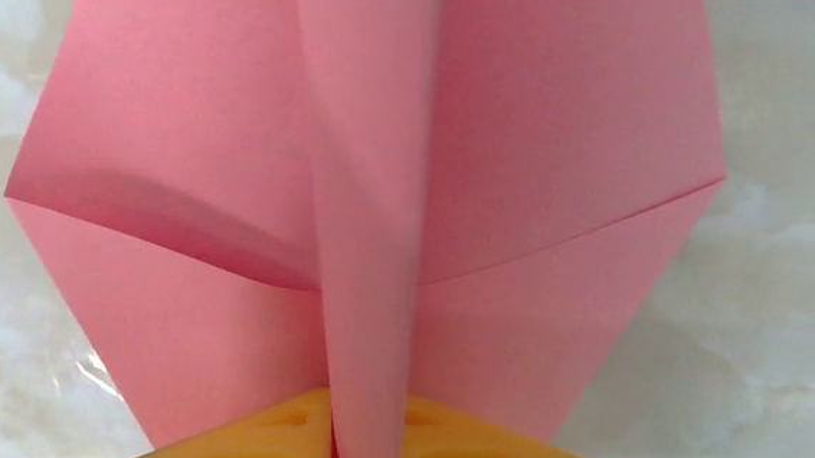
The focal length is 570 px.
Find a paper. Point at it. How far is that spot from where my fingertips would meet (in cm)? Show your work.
Where the fingertips would meet: at (358, 414), depth: about 9.3 cm
Paper: at (372, 137), depth: about 8.2 cm
Forward = object depth - fingertip depth = 8.2 - 9.3 = -1.1 cm
Right of the fingertips: about 0.2 cm
Down from the fingertips: about -4.4 cm
Total distance = sqrt(forward^2 + right^2 + down^2) = sqrt((-1.1)^2 + 0.2^2 + (-4.4)^2) = 4.5 cm
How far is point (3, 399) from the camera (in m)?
0.099
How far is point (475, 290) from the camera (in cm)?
8.6
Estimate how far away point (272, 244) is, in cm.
8.7
